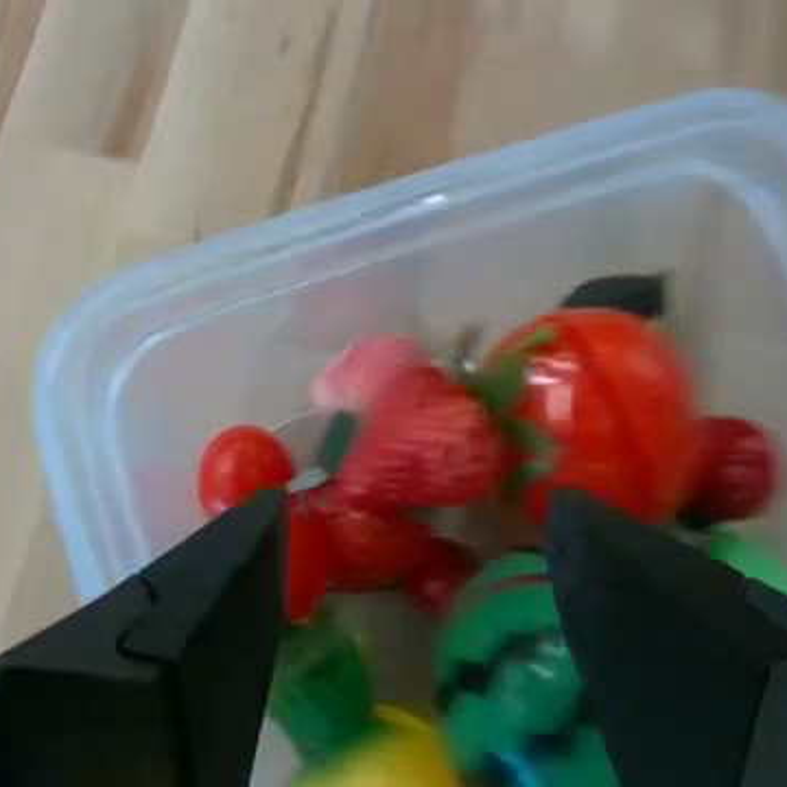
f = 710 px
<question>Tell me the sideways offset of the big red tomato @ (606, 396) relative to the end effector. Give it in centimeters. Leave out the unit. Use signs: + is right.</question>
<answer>3.9</answer>
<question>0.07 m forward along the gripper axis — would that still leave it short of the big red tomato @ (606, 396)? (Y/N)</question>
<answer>N</answer>
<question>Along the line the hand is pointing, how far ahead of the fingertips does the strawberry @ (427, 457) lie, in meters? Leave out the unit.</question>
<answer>0.035</answer>
